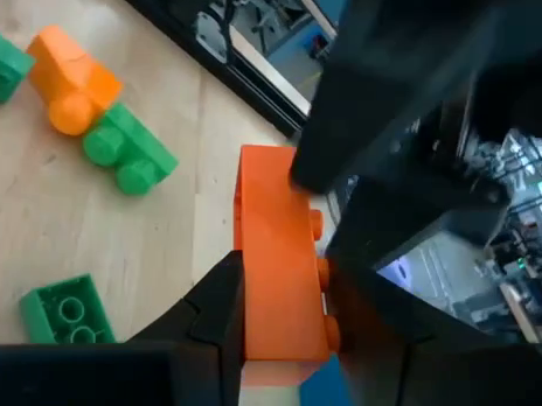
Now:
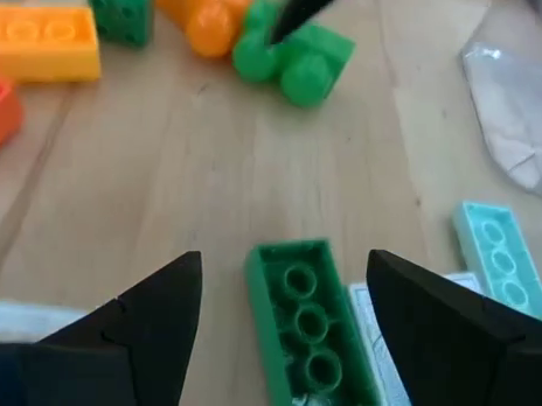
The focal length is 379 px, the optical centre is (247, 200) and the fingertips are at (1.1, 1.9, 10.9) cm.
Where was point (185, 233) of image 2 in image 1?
[8, 288]
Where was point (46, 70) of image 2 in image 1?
out of view
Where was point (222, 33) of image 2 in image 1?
[80, 120]
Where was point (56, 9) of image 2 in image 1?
out of view
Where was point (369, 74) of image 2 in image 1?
[183, 180]
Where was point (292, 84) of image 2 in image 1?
[125, 178]
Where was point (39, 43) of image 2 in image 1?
out of view
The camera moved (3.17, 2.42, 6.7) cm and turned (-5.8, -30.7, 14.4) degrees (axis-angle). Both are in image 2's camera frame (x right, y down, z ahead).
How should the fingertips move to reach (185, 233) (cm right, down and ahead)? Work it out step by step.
In image 1: (8, 288)
Lens distortion: small
Corrected for the turn = (8, 288) rotated by (5.8, 30.7, -14.4) degrees = (256, 262)
Shift in x = 256 - 185 = 71 px
Pixels from centre = 256 - 247 = 9 px
Depth = (focal length * move right - pixels from centre * move ahead) / shift = (379 * 3.17 - 9 * 6.7) / 71 = (1201.43 - 60.3) / 71 = 1141.13 / 71 = 16.1 cm
Right of the camera = (x - centre x) * depth / focal length = (185 - 247) * 16.1 / 379 = -2.6 cm
Down from the camera = (y - centre y) * depth / focal length = (233 - 200) * 16.1 / 379 = 1.4 cm
From the fingertips = (right, down, depth) - fingertips = (-2.6, 1.4, 16.1) - (1.1, 1.9, 10.9) = (-3.7, -0.5, 5.2) cm
Between the fingers? no
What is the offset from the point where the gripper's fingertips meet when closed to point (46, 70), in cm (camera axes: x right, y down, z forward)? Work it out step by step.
In image 1: out of view, so can't triangulate
Depth by eye: about 17.5 cm
Right of the camera: about -9.4 cm
Down from the camera: about -6.1 cm
From the fingertips = (right, down, depth) - fingertips = (-9.4, -6.1, 17.5) - (1.1, 1.9, 10.9) = (-10.5, -8.0, 6.6) cm
Between the fingers? no
